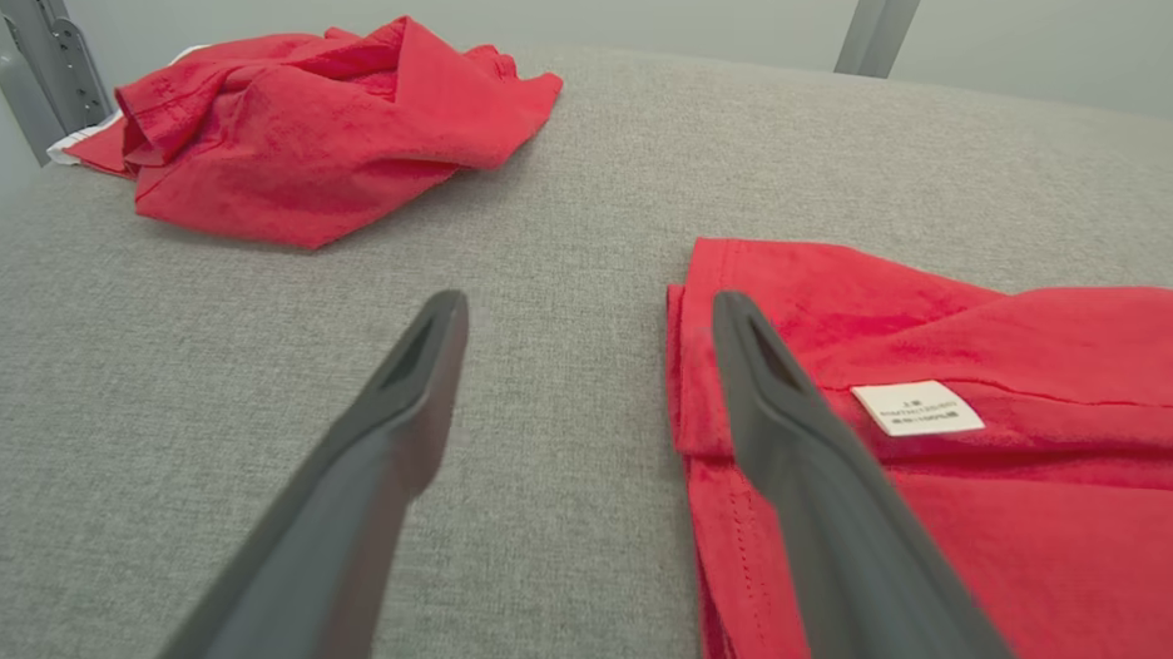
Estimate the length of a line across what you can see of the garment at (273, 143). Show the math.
True size ≈ 23.1 cm
Edge pixels: (93, 167), (551, 107)
Size in the image = √((551 − 93)² + (167 − 107)²) = 462 px
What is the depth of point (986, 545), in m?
0.163
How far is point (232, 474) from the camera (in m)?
0.179
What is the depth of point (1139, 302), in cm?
23.2
